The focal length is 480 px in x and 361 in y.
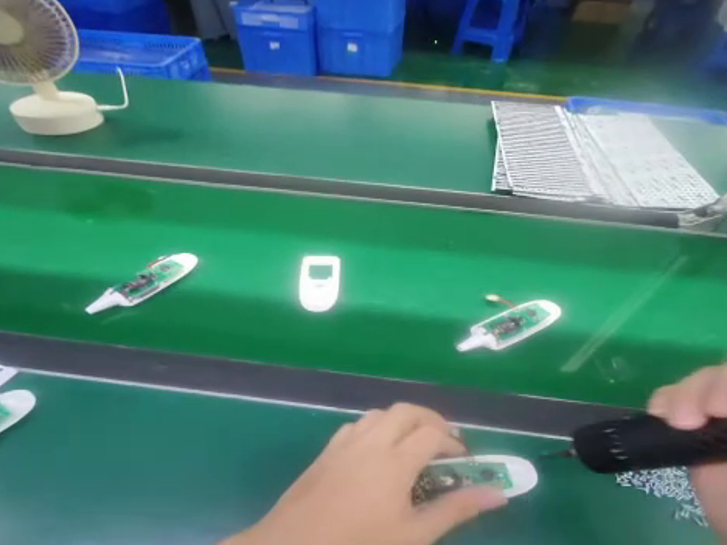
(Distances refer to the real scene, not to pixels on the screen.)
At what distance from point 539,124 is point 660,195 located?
0.248 meters

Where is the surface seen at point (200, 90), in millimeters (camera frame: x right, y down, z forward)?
(-648, -951, 2041)

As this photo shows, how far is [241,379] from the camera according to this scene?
377 millimetres

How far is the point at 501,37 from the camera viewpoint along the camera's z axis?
3258 millimetres

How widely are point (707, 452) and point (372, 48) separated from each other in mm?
3290

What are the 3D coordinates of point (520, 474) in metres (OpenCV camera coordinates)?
(0.107, 0.182, 0.305)

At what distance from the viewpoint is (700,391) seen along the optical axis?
0.197 metres

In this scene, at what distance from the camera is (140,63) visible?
1981mm

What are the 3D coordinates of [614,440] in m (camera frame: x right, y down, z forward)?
(0.127, 0.113, 0.229)

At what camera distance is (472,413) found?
0.389 meters

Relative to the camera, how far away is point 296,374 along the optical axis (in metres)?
0.384

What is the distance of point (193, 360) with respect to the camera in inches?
15.58

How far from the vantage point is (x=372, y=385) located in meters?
0.383

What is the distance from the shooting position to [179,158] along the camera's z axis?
766 millimetres
